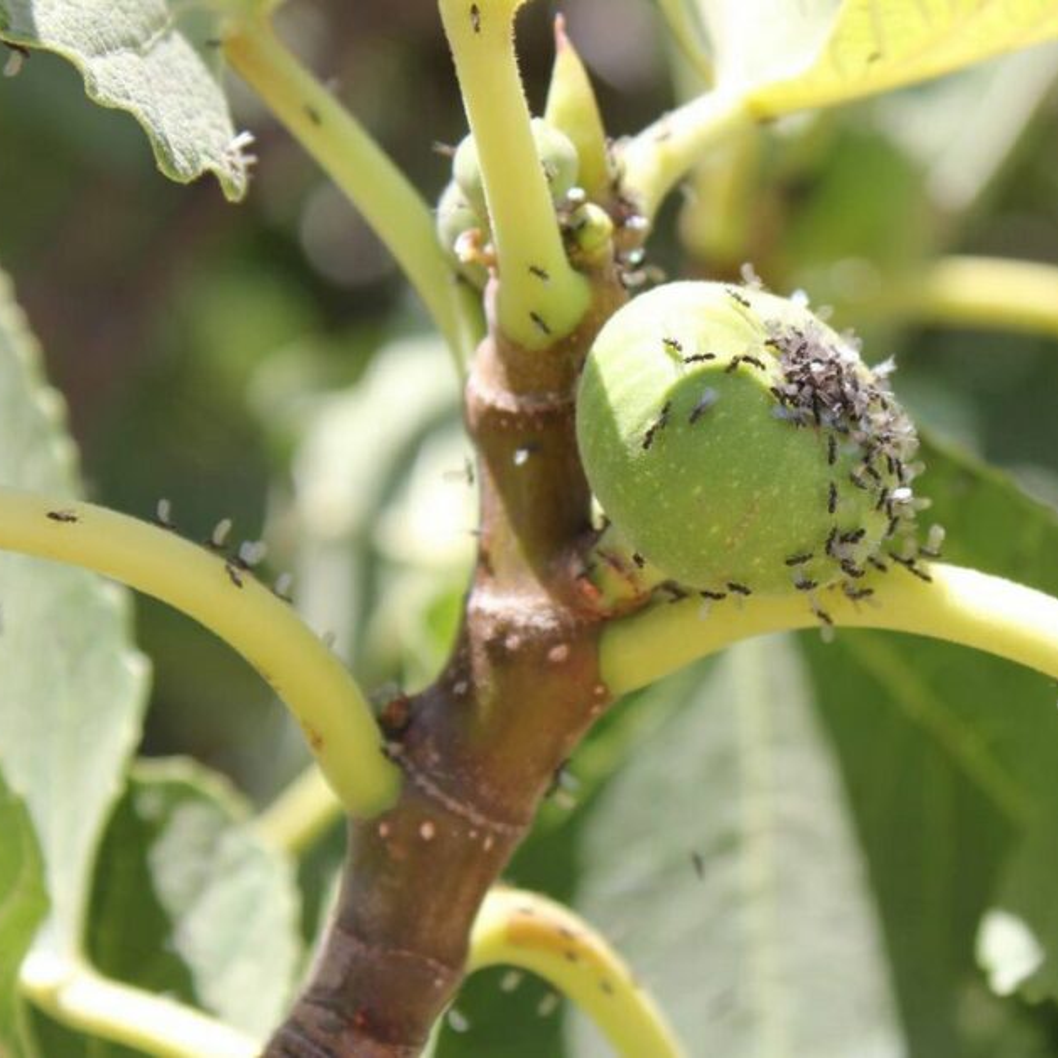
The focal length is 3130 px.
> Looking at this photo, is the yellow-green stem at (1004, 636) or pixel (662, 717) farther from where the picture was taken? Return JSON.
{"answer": "pixel (662, 717)"}
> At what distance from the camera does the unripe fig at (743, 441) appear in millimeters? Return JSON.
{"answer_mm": 259}
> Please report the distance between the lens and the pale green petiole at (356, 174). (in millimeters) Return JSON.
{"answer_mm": 290}
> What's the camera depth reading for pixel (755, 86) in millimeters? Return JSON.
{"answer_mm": 299}
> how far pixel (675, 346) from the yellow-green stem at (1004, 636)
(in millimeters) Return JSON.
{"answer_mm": 39}
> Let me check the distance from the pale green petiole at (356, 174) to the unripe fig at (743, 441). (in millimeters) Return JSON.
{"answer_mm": 54}
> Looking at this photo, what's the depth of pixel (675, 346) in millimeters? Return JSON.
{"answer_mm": 259}
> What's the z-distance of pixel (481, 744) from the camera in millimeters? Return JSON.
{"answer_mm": 284}
